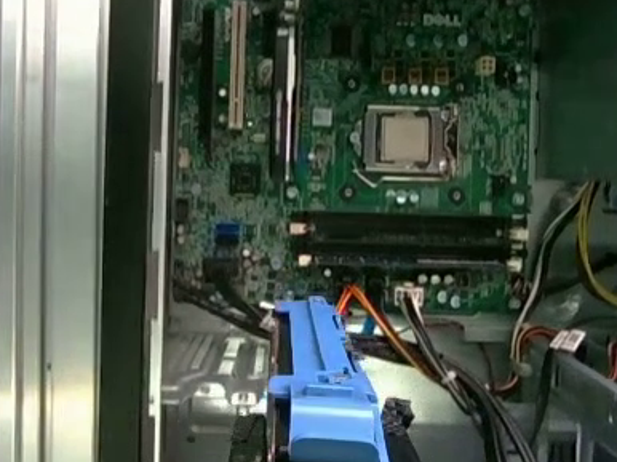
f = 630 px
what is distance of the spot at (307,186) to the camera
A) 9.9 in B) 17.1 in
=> B) 17.1 in
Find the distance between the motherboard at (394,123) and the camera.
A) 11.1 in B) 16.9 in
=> B) 16.9 in
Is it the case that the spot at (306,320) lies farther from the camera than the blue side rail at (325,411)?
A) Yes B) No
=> A) Yes
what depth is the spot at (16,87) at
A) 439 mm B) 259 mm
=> A) 439 mm
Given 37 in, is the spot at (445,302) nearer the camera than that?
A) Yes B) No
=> A) Yes
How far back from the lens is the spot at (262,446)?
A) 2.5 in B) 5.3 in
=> B) 5.3 in
